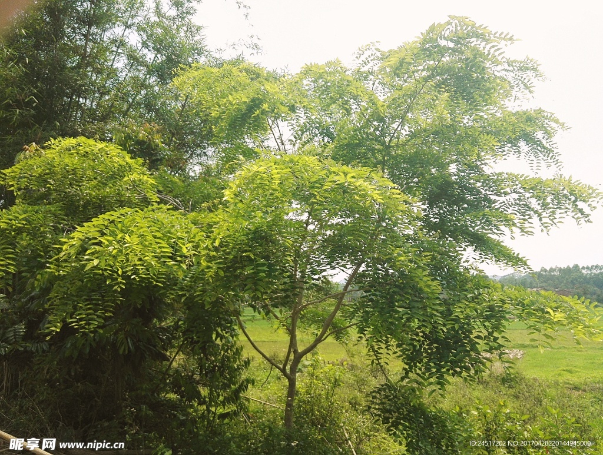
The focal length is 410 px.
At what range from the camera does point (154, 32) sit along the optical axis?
19.7ft

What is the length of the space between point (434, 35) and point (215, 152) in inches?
113

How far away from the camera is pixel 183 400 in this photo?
4375 mm

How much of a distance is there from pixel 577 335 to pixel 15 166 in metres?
4.11

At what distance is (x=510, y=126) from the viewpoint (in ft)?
11.7

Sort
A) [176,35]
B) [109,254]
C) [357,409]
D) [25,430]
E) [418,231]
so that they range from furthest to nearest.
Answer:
[176,35], [357,409], [25,430], [418,231], [109,254]

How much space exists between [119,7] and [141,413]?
5654mm

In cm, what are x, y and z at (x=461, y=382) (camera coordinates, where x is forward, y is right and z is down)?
(646, 254, 245)

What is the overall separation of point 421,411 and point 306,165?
211 cm

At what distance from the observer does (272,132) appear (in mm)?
4230

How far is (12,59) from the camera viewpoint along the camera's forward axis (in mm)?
5133

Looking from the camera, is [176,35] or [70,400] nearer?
[70,400]

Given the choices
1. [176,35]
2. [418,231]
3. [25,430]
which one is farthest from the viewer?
[176,35]

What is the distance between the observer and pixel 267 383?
252 inches

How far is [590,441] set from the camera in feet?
10.8

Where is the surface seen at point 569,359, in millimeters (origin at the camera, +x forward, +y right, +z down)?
(5887, 3867, 1902)

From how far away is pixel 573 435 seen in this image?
291 cm

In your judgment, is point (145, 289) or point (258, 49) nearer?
point (145, 289)

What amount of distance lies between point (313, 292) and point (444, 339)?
140 centimetres

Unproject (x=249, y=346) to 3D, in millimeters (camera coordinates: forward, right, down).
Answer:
(9195, -1160, 2692)

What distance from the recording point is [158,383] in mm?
4410

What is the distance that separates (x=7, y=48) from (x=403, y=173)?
16.0 feet

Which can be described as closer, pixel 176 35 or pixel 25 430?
pixel 25 430
